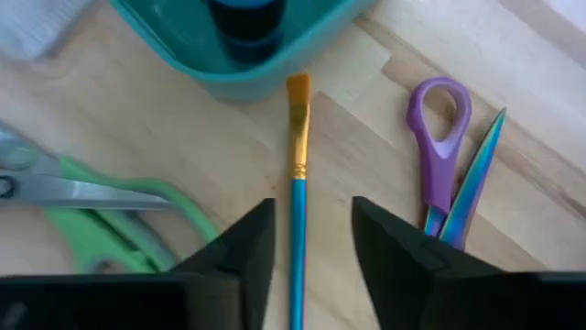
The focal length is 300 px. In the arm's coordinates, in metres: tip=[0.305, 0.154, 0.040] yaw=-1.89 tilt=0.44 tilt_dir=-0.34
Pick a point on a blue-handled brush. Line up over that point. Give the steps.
Blue-handled brush: pixel (298, 196)
Where the gripper would land: (309, 204)
Error right in the picture: about -0.007 m
Error up in the picture: about 0.005 m
Picture right, in the arm's axes = (cos(yaw), sin(yaw)) = (cos(-1.89), sin(-1.89)) = (-0.314, -0.949)
Picture up, in the arm's axes = (-sin(yaw), cos(yaw)) = (0.949, -0.314)
Move = error right * picture right + error up * picture up = -0.007 * (-0.314, -0.949) + 0.005 * (0.949, -0.314) = (0.007, 0.005) m
Target = tip + move = (0.305, 0.154) + (0.007, 0.005) = (0.312, 0.159) m
Length of the move = sqrt(0.007^2 + 0.005^2) = 0.009 m
Lined up to begin with (within 0.02 m)? 0.009 < 0.02, so yes
